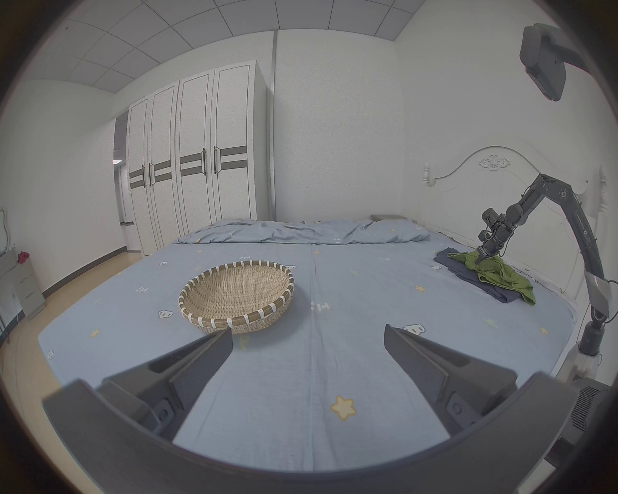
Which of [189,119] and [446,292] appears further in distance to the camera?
[189,119]

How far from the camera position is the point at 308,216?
1.930m

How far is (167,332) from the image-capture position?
282 mm

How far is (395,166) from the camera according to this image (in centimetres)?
175.2

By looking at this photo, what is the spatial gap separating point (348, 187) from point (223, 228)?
4.673ft

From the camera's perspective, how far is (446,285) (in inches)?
18.22

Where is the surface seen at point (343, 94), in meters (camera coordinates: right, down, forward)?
(0.390, -1.736, 1.457)

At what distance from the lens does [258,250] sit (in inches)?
31.00

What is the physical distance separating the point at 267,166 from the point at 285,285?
166.3 centimetres

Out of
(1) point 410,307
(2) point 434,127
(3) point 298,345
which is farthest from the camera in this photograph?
(2) point 434,127

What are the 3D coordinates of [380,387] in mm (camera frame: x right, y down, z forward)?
(115, 221, 204)

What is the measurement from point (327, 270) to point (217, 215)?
1238 mm

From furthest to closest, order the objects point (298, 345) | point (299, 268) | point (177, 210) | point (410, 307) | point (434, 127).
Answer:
point (177, 210)
point (434, 127)
point (299, 268)
point (410, 307)
point (298, 345)

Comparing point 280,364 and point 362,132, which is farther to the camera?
point 362,132

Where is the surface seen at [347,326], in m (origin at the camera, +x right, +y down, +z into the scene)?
(0.084, 0.173, 0.341)

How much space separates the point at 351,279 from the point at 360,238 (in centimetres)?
42.6

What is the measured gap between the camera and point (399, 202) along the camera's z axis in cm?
189.7

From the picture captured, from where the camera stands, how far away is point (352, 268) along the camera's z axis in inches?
24.28

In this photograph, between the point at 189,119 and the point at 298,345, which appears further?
the point at 189,119

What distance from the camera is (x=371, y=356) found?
26.3cm

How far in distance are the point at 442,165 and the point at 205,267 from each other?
1.730 m

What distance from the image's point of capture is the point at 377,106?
4.928 feet

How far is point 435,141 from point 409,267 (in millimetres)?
1308
